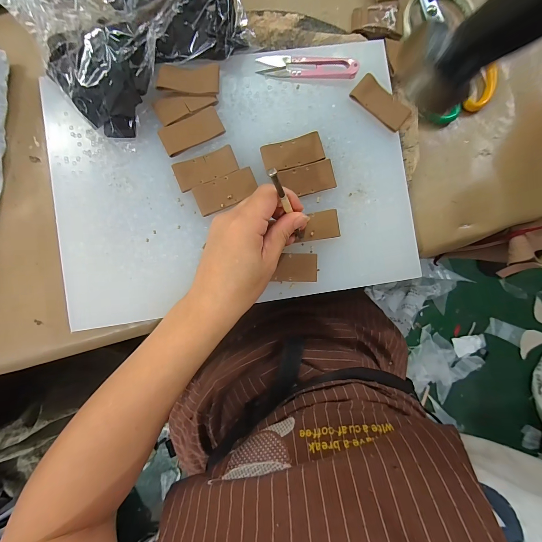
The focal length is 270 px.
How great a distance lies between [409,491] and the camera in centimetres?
17.5

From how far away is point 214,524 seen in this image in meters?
0.20

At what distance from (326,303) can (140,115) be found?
1.094ft

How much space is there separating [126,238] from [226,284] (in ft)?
0.43

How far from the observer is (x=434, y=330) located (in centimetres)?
102.3

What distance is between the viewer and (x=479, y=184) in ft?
1.05

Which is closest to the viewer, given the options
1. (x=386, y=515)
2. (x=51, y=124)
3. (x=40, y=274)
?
(x=386, y=515)

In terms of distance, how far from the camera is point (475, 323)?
3.421ft

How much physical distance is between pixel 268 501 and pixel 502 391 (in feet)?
4.06

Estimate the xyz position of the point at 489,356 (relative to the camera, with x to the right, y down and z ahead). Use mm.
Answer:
(814, 321, 1021)

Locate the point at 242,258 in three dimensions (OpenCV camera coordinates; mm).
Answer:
(-21, -9, 201)

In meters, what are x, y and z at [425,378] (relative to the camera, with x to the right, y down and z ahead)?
(0.567, 0.395, 1.005)

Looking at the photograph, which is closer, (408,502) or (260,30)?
(408,502)

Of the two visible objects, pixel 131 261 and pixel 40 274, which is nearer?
pixel 131 261

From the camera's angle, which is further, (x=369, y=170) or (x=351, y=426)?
(x=369, y=170)

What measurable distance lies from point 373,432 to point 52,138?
413 mm

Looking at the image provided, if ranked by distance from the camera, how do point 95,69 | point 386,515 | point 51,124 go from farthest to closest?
1. point 51,124
2. point 95,69
3. point 386,515

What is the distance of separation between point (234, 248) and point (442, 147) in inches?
11.26

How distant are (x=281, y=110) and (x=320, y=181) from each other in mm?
84

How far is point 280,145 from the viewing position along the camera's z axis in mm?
274

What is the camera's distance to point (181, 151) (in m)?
0.27

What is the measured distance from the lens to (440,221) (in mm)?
312

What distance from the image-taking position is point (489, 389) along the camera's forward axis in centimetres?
101.9
